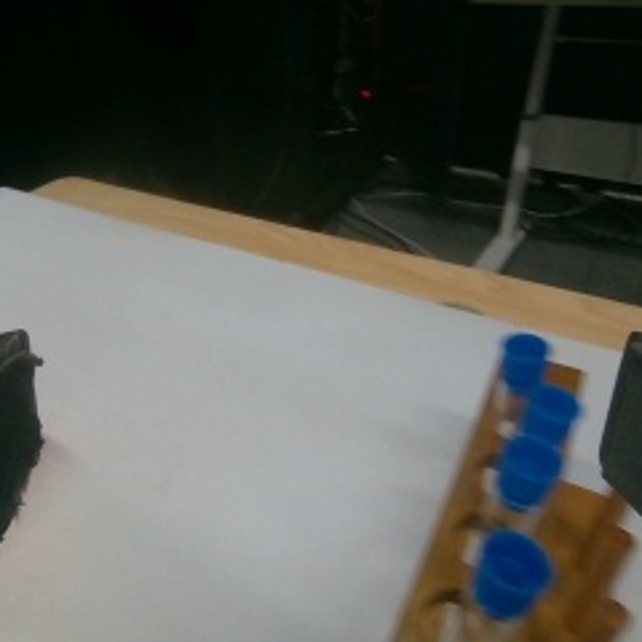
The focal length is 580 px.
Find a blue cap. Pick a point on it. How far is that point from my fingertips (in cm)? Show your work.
Where the fingertips would meet: pixel (304, 354), depth: about 11.2 cm
Blue cap: pixel (512, 573), depth: about 14.0 cm
Ahead = object depth - fingertip depth = 14.0 - 11.2 = 2.8 cm
Right of the fingertips: about 5.3 cm
Down from the fingertips: about 5.5 cm
Straight-line distance = sqrt(ahead^2 + right^2 + down^2) = sqrt(2.8^2 + 5.3^2 + 5.5^2) = 8.1 cm
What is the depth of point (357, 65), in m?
2.00
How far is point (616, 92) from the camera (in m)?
1.60
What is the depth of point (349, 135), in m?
1.95
